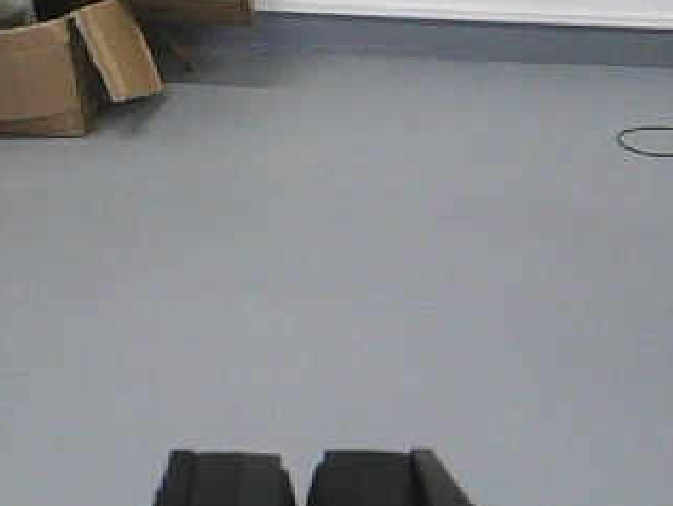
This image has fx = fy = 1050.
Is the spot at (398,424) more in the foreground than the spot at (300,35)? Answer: yes
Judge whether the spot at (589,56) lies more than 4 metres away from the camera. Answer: no
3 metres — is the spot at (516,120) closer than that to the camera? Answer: yes
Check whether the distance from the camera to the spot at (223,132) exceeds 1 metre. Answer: yes
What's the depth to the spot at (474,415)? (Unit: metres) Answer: 1.53
